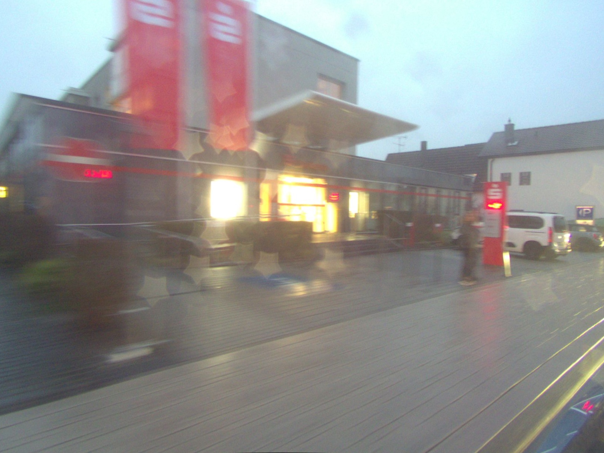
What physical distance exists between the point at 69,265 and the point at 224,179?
9.44 metres

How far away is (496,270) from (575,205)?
2140 centimetres

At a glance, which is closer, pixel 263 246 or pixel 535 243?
pixel 263 246

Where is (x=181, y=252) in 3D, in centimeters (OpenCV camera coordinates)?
(-303, 63, 922)

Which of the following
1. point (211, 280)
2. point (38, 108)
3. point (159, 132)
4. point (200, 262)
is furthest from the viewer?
point (200, 262)

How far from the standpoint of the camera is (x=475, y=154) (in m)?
33.3

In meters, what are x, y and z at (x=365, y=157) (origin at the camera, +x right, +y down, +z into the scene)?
(3.13, -3.26, 18.62)

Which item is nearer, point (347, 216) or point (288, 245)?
point (288, 245)

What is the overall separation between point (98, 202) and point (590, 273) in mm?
14248

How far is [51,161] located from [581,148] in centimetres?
3173

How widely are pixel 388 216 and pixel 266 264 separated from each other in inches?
323

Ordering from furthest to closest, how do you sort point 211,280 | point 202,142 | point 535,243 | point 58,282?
point 535,243 > point 202,142 > point 211,280 > point 58,282

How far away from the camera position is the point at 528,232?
15.1 m

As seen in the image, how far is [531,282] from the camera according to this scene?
9075mm

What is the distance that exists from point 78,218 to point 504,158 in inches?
1177

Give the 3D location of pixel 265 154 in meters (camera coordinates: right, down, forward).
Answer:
(-1.41, -2.66, 14.31)

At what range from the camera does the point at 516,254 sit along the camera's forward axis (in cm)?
1575

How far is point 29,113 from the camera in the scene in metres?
4.72

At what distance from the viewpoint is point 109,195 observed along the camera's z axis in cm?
1049

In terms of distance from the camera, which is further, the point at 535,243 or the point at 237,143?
the point at 535,243

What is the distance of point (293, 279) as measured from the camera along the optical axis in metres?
7.97

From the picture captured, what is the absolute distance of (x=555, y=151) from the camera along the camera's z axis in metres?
27.7

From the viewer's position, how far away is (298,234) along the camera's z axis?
11.6 m
